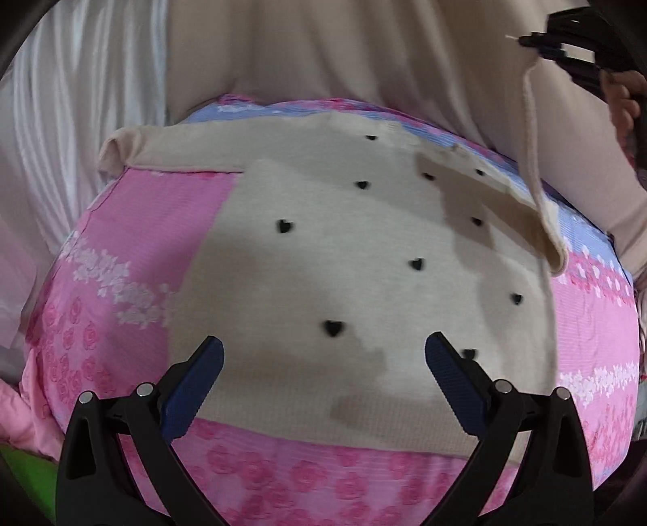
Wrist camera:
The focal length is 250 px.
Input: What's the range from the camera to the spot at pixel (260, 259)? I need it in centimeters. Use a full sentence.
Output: Relative to the camera, the spot at pixel (260, 259) sits at a depth of 26.8 cm.
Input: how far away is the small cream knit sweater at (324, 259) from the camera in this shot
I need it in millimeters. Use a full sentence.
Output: The camera is separated from the small cream knit sweater at (324, 259) by 270 mm.
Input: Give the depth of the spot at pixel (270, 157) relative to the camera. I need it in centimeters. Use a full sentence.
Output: The spot at pixel (270, 157) sits 35.7 cm from the camera.
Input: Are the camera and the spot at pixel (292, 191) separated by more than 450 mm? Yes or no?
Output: No
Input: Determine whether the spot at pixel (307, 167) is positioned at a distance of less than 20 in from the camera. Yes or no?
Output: Yes
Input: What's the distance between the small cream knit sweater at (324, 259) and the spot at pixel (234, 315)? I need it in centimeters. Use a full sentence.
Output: distance from the small cream knit sweater at (324, 259) to the spot at pixel (234, 315) is roughly 11.1 cm
